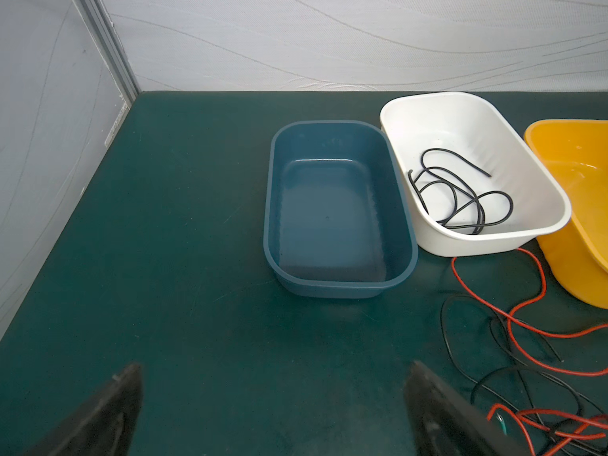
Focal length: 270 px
### Is the yellow tub @ (586, 253) on the left-hand side of the gripper? Yes or no?
no

### The blue bin @ (340, 250) doesn't move. Which way, right or left, does the yellow tub @ (586, 253) need to travel in the image to reach it?
left

### Does forward motion of 4 inches put the gripper's fingertips on the near side of the point level with the yellow tub @ (586, 253)? Yes or no?
yes

